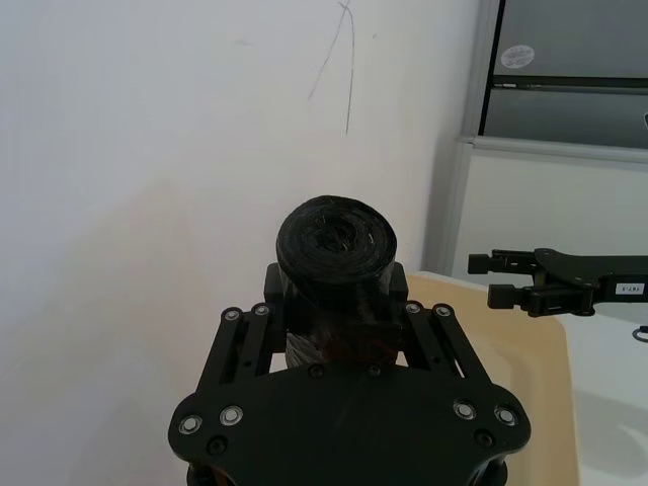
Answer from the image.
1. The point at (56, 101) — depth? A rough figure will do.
About 6 inches.
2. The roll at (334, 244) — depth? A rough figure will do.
About 6 inches.
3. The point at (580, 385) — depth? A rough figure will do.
About 25 inches.
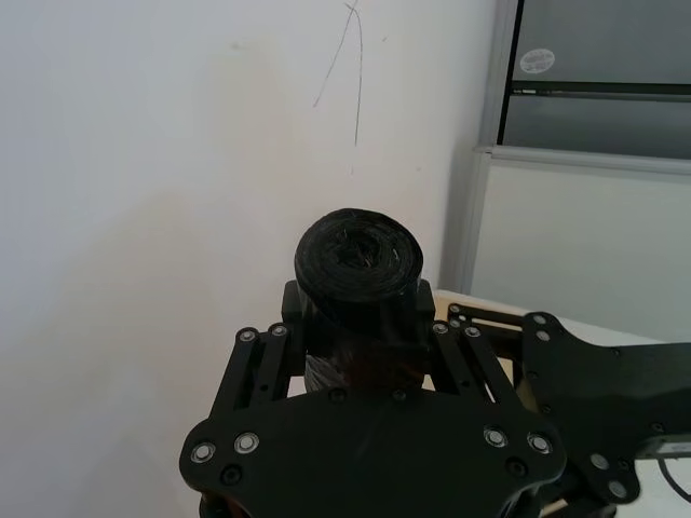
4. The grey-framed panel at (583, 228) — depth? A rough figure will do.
About 37 inches.
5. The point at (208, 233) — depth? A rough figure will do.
About 10 inches.
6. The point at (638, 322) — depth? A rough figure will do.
About 38 inches.
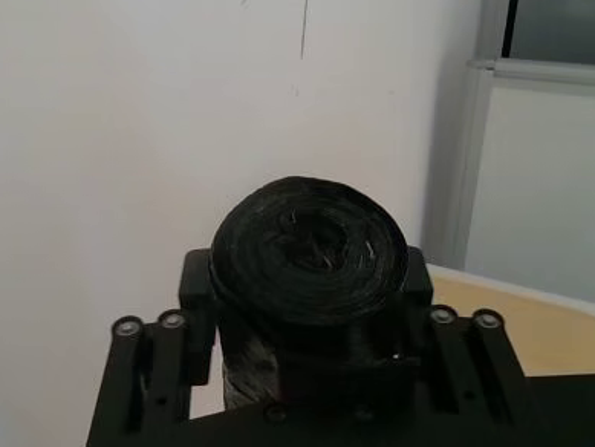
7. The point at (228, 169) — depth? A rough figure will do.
About 14 inches.
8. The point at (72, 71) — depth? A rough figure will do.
About 9 inches.
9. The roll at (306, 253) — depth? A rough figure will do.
About 6 inches.
